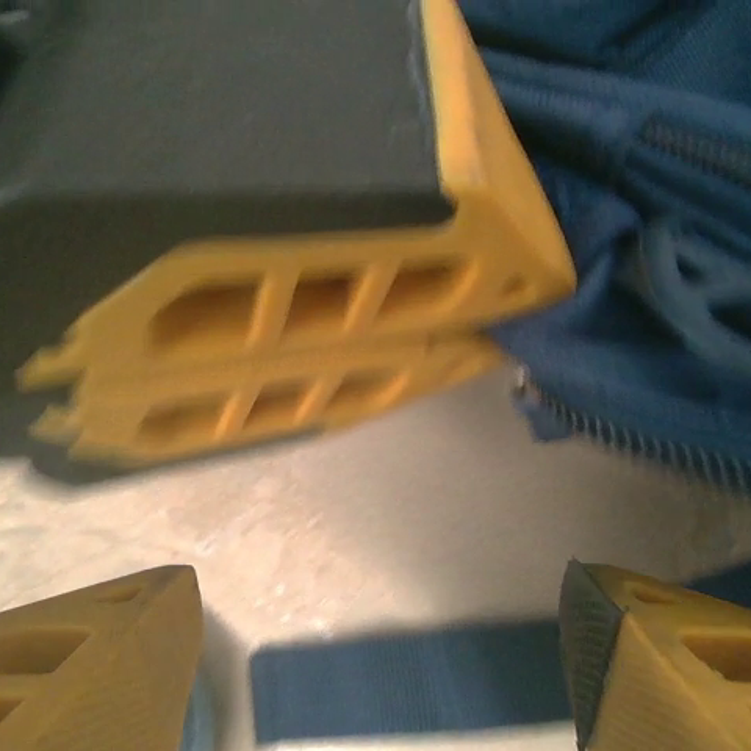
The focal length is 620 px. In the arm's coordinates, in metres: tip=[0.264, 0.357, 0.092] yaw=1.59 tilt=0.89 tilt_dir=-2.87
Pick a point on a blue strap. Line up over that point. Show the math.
Blue strap: pixel (413, 681)
Going straight down, the gripper lands at: (475, 604)
Offset right in the picture ≈ -0.017 m
Offset up in the picture ≈ -0.019 m
Picture right, in the arm's axes = (cos(yaw), sin(yaw)) = (cos(1.59), sin(1.59)) = (-0.019, 1.000)
Picture up, in the arm's axes = (-sin(yaw), cos(yaw)) = (-1.000, -0.019)
Move = offset right × picture right + offset up × picture up = -0.017 × (-0.019, 1.000) + (-0.019) × (-1.000, -0.019) = (0.019, -0.017) m
Goal = tip + move = (0.264, 0.357) + (0.019, -0.017) = (0.283, 0.340) m
Distance to move = √(0.019² + (-0.017)²) = 0.025 m
Lined up already (within 0.02 m)? 0.025 ≥ 0.02, so no
